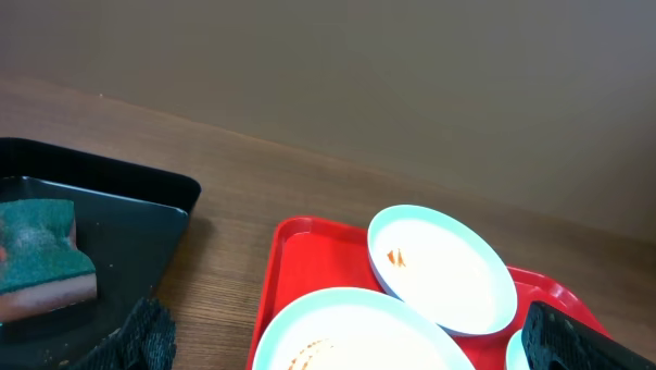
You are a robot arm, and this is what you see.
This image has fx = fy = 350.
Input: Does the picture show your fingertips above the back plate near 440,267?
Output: No.
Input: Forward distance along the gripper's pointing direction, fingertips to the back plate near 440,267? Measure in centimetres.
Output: Around 28.3 cm.
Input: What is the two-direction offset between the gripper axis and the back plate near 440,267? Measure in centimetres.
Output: Right: 11.4 cm, then down: 19.8 cm.
